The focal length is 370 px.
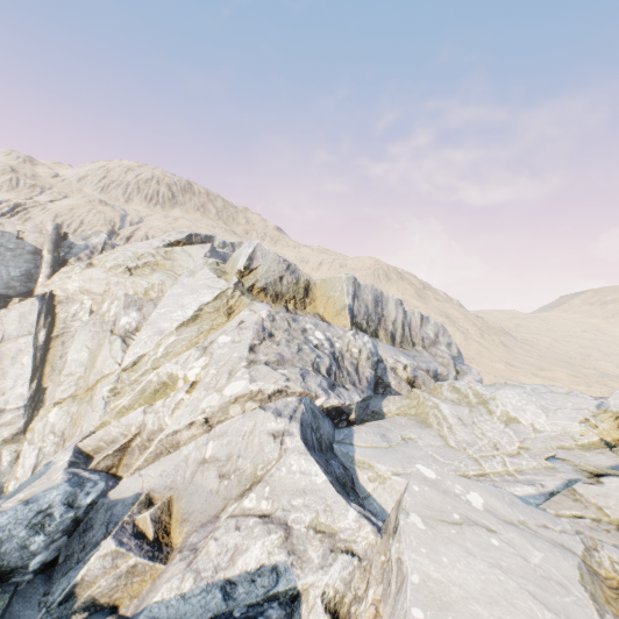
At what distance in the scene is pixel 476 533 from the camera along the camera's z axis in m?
5.27

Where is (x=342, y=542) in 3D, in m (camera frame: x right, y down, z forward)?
(0.57, 3.97, 6.25)

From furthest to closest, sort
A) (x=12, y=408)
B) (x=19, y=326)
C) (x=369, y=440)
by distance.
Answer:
(x=19, y=326), (x=12, y=408), (x=369, y=440)

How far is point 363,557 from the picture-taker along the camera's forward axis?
5.97 m

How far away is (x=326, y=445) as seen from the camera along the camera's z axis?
10.6 metres

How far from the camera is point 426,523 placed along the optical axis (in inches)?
214

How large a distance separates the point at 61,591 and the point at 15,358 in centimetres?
2415

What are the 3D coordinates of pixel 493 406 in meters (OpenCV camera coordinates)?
(6.30, 3.34, 12.57)

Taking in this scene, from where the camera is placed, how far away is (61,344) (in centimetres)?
2733

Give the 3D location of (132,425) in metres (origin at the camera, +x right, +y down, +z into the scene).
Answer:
(-5.86, 3.86, 12.34)

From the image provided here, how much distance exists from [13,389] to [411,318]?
28157 millimetres

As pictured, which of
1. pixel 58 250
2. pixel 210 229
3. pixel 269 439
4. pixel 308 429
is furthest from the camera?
pixel 210 229

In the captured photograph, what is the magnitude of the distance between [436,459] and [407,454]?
0.81 meters

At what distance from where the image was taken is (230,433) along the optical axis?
31.9 ft

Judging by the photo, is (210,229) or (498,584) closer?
(498,584)

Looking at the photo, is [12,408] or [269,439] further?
[12,408]

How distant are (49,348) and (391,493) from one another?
2795cm

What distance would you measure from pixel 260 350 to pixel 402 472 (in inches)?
252

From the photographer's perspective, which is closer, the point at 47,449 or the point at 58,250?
the point at 47,449

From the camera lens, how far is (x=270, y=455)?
8495 mm

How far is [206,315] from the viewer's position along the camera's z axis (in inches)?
855

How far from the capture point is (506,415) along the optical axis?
1190 cm

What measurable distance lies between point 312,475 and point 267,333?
743cm
